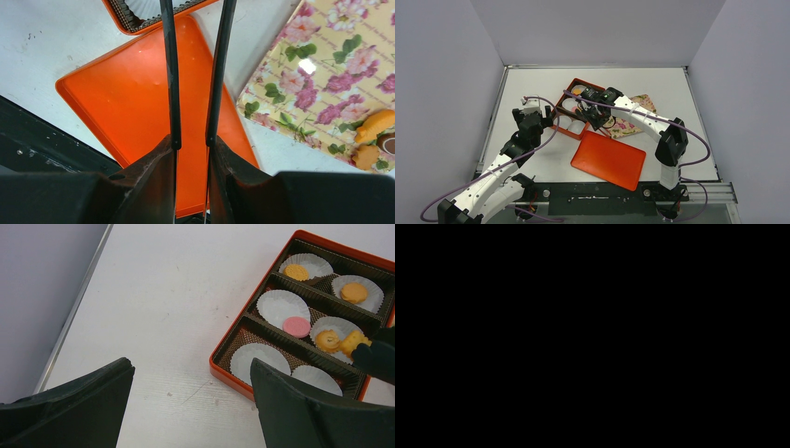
To be level with the orange box located at (228,379), the gripper must still advance 0.063 meters.
Compared with the jaws, the orange box located at (228,379) is off to the right.
